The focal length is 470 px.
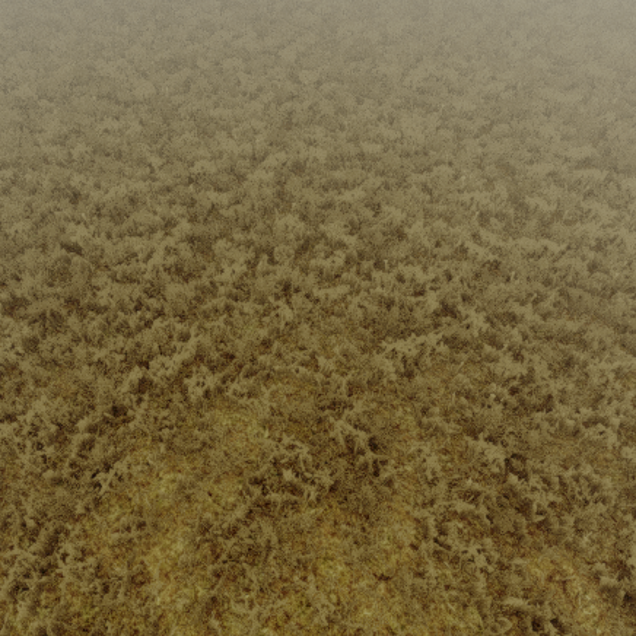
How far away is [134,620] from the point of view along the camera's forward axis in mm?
5427

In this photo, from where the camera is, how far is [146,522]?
561 centimetres

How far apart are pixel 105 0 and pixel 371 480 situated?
71.5ft

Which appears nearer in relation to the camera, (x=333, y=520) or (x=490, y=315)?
(x=333, y=520)

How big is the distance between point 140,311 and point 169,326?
55 centimetres

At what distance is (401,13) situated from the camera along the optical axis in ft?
58.3

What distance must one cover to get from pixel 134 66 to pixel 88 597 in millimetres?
14794

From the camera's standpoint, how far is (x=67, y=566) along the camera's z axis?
5258mm

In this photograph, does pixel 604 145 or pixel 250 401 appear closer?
pixel 250 401

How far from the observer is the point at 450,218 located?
410 inches

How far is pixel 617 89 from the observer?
13.9 metres

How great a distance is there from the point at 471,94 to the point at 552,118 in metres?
2.21

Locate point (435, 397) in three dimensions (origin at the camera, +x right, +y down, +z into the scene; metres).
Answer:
(1.69, 1.15, 7.32)

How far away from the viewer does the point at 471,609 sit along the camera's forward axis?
5.90 metres

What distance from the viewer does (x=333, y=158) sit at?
36.0ft

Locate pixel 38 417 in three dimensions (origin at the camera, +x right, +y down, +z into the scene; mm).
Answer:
(-3992, 1412, 6353)

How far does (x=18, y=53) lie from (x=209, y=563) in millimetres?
17121

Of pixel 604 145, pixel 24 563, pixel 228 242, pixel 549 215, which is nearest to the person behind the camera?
pixel 24 563

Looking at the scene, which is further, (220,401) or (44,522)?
(220,401)

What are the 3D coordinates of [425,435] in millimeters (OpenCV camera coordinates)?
(1498, 1670, 7181)

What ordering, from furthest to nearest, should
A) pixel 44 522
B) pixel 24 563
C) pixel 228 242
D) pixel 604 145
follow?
pixel 604 145 > pixel 228 242 > pixel 44 522 > pixel 24 563

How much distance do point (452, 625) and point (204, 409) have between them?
3990mm

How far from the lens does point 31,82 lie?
489 inches
